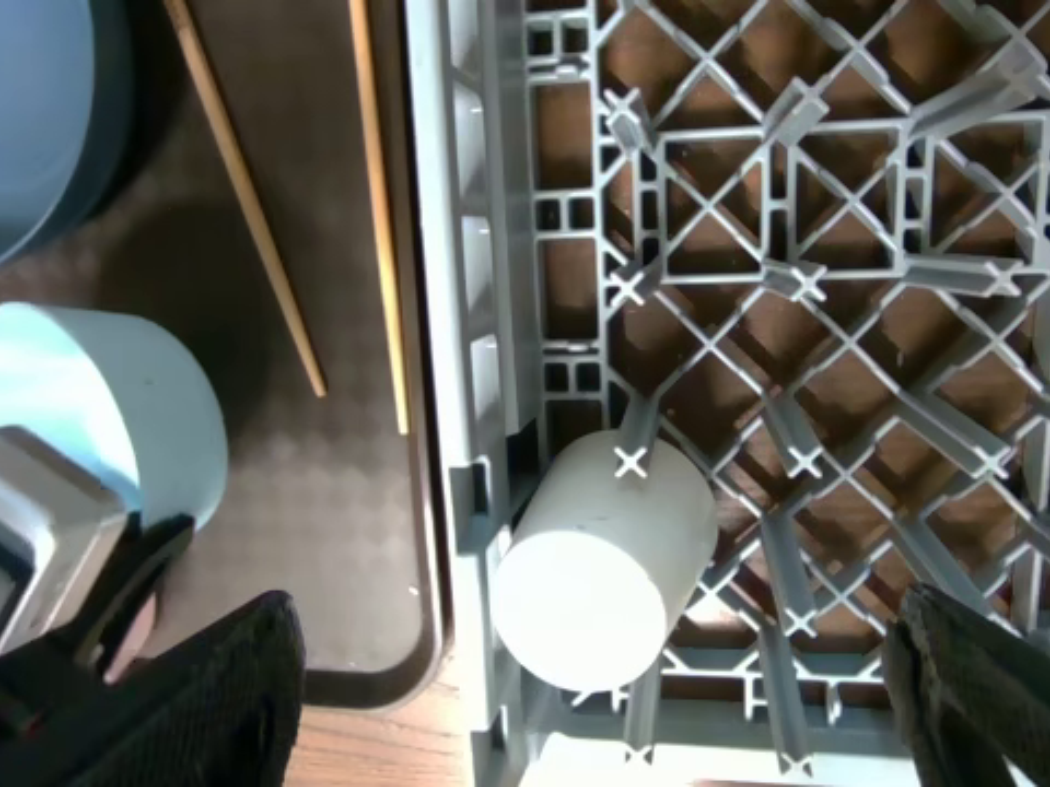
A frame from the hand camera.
Do you know how wide the white cup is? (Unit: centimetres) Tell me briefly.
Around 6.5 centimeters across.
The small light blue bowl or the white cup: which one is nearer the camera? Tell me briefly.
Going with the white cup.
how long the white cup is? (Unit: centimetres) Tell me briefly.
About 9.9 centimeters, I think.
how far between the small light blue bowl at (92,412) and the white cup at (602,556)
(Unit: centimetres) Tell me briefly.
~19.7 centimeters
